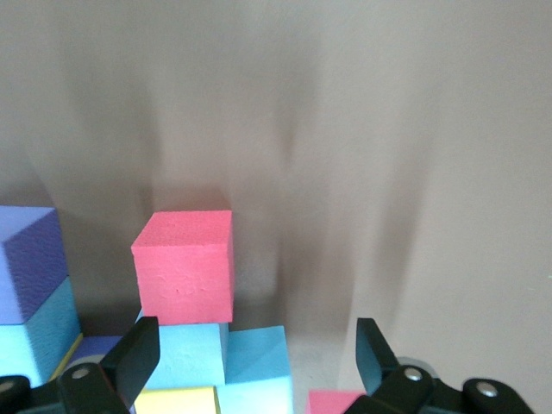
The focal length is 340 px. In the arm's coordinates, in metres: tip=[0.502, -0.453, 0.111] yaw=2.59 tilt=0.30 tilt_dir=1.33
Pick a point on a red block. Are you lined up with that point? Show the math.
Red block: at (183, 254)
Where the gripper would land: (252, 234)
Error right in the image: about -0.044 m
Error up in the image: about 0.016 m (measured in the arm's xy plane; from this camera angle, the point appears below the landing spot)
Image right, in the arm's axes = (cos(yaw), sin(yaw)) = (cos(2.59), sin(2.59)) = (-0.852, 0.524)
Image up, in the arm's axes = (-sin(yaw), cos(yaw)) = (-0.524, -0.852)
Move = error right * image right + error up * image up = -0.044 * (-0.852, 0.524) + 0.016 * (-0.524, -0.852) = (0.029, -0.037) m
New position = tip + move = (0.502, -0.453) + (0.029, -0.037) = (0.531, -0.490) m
Distance to move = sqrt(0.029^2 + (-0.037)^2) = 0.047 m
Lined up (within 0.02 m)? 0.047 >= 0.02, so no
